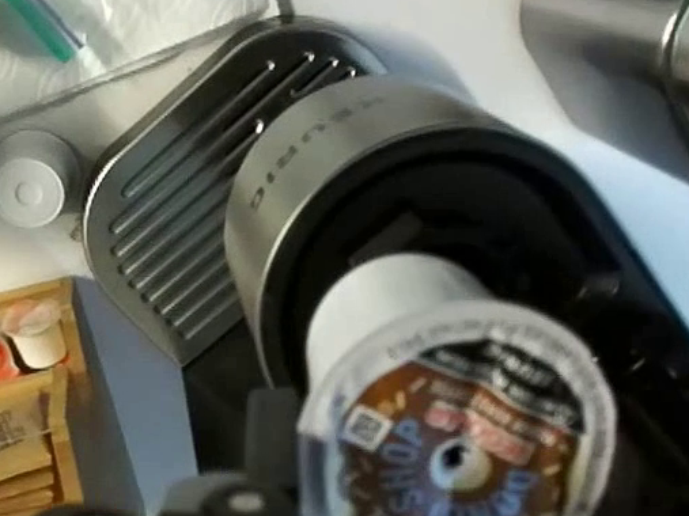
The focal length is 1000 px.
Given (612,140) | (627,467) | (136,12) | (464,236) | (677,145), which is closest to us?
(627,467)

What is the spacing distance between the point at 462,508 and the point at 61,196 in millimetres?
411

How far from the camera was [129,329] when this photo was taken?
60.4 centimetres

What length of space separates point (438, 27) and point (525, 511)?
1.535ft

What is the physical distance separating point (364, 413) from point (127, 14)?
1.443 ft

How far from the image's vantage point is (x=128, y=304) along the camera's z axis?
0.559 metres

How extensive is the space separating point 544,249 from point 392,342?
0.192m

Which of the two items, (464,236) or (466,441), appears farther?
(464,236)

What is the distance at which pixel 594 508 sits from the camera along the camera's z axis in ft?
0.521

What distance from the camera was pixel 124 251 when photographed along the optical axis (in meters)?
0.548

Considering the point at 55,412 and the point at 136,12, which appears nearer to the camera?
the point at 55,412

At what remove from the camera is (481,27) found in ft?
1.964

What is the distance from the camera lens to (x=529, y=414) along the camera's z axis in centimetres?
15.4

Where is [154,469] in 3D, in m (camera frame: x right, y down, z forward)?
(-0.125, 0.139, 0.639)

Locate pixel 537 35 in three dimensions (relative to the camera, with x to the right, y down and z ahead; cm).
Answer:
(10.7, -12.4, 58.7)

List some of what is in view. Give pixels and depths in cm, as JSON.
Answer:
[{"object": "coffee pod", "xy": [458, 454], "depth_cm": 15.5}]

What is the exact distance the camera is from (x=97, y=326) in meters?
0.597

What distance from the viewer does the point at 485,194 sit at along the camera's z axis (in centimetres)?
31.7
